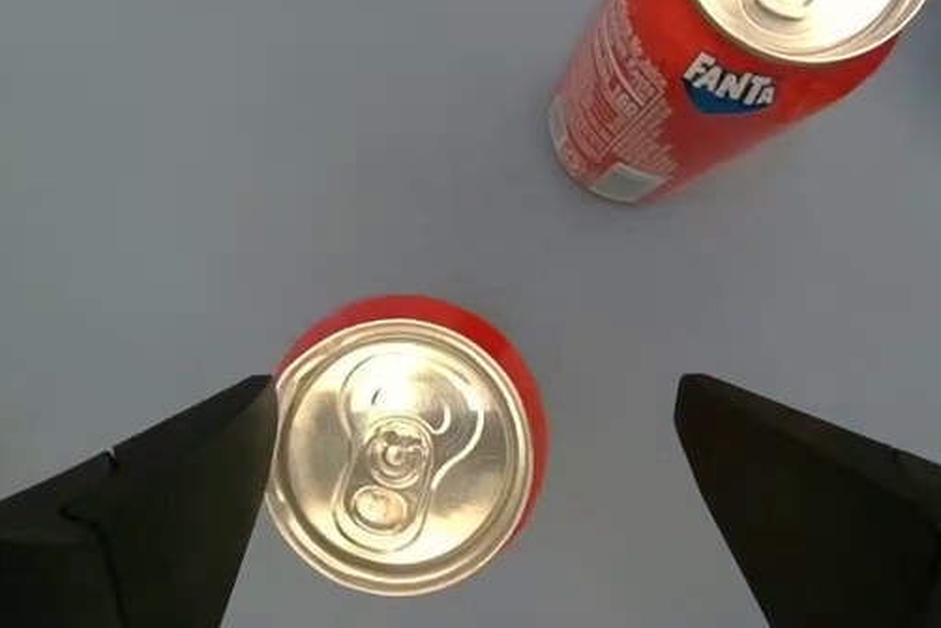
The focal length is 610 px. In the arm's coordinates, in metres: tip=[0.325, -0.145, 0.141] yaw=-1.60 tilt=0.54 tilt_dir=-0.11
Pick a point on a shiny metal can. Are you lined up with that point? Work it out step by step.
Shiny metal can: pixel (413, 432)
Spot straight below the gripper: (469, 402)
Offset right in the image ≈ -0.012 m
Offset up in the image ≈ -0.005 m
Image right, in the arm's axes = (cos(yaw), sin(yaw)) = (cos(-1.60), sin(-1.60)) = (-0.029, -1.000)
Image up, in the arm's axes = (-sin(yaw), cos(yaw)) = (1.000, -0.029)
Move = offset right · image right + offset up · image up = -0.012 · (-0.029, -1.000) + (-0.005) · (1.000, -0.029) = (-0.005, 0.012) m
Target = tip + move = (0.325, -0.145) + (-0.005, 0.012) = (0.320, -0.133) m
Length of the move = √((-0.005)² + 0.012²) = 0.013 m
Lined up (within 0.02 m)? 0.013 < 0.02, so yes
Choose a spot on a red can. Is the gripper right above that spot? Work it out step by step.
Red can: pixel (735, 38)
Spot straight below the gripper: (469, 402)
Offset right in the image ≈ 0.061 m
Offset up in the image ≈ 0.080 m
Image right, in the arm's axes = (cos(yaw), sin(yaw)) = (cos(-1.60), sin(-1.60)) = (-0.029, -1.000)
Image up, in the arm's axes = (-sin(yaw), cos(yaw)) = (1.000, -0.029)
Move = offset right · image right + offset up · image up = 0.061 · (-0.029, -1.000) + 0.080 · (1.000, -0.029) = (0.078, -0.063) m
Target = tip + move = (0.325, -0.145) + (0.078, -0.063) = (0.403, -0.208) m
Length of the move = √(0.078² + (-0.063)²) = 0.100 m
Lined up (within 0.02 m)? 0.100 ≥ 0.02, so no
